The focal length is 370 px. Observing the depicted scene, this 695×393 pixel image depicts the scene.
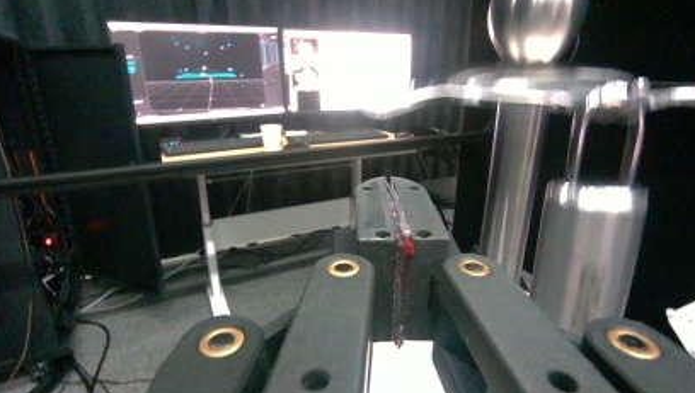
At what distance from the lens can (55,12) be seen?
1.57 metres

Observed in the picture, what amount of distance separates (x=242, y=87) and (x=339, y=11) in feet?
2.87

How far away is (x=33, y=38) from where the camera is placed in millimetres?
1561

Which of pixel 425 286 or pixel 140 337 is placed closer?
pixel 425 286

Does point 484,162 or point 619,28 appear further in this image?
point 484,162

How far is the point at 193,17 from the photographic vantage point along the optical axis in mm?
1772

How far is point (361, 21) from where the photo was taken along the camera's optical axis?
2.12 m

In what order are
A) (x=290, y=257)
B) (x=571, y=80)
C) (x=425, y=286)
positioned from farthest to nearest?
(x=290, y=257), (x=571, y=80), (x=425, y=286)

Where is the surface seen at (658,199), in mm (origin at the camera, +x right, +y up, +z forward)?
(929, -10, 1083)

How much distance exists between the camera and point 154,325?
5.279ft

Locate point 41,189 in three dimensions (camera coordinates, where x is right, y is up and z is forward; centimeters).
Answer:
(-72.6, 1.6, 88.1)

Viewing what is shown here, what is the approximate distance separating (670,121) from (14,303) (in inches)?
81.28

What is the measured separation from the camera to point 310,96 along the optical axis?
166.9 centimetres

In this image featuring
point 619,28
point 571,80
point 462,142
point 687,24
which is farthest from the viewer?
point 462,142

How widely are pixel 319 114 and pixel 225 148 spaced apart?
1.673 feet

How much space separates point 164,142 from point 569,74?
1.59 metres

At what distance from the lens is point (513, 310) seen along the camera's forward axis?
0.06 meters

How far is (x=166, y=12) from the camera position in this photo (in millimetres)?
1723

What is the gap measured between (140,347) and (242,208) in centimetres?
83.8

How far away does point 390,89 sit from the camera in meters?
1.78

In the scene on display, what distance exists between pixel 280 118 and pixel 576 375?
175.2 centimetres

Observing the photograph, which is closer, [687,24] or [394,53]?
[687,24]

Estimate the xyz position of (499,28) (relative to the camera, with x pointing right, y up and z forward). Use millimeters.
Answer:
(56, 62, 135)
